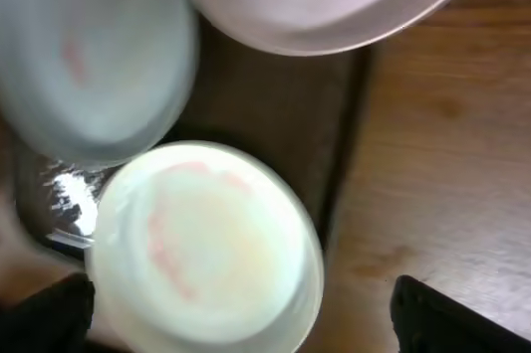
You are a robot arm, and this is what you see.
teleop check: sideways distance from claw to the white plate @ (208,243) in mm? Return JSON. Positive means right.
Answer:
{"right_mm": -26}
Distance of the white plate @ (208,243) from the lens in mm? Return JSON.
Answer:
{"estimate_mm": 260}
